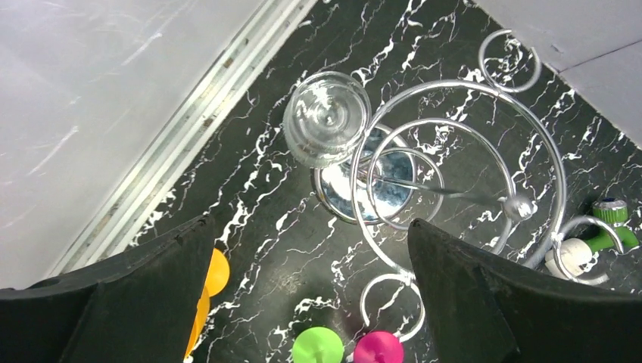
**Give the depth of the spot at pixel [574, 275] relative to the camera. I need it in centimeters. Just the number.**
45.7

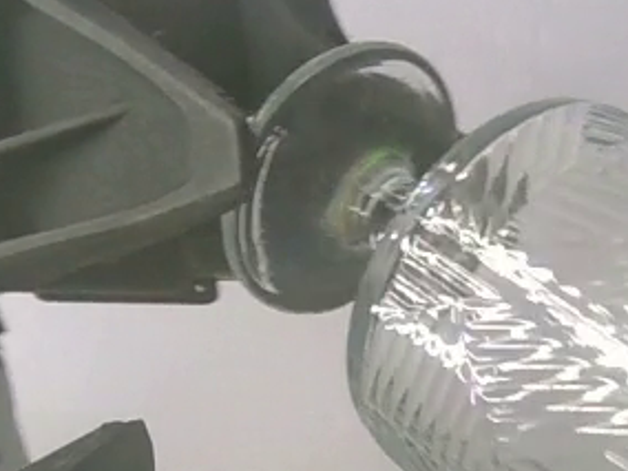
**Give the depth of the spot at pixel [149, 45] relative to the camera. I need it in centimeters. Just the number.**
18.1

